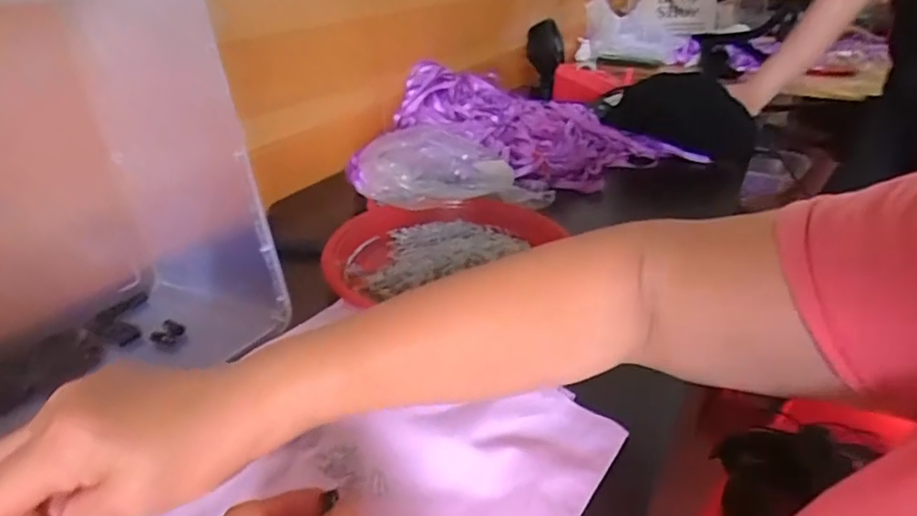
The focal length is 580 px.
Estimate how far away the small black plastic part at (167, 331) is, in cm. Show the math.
Edge pixels: (157, 344), (179, 323)
Real size ≈ 2.5 cm
Apparent size = √((179 - 157)² + (344 - 323)²) = 30 px
Distance = focal length × real size / apparent size = 580 × 2.5 / 30 = 48.3 cm
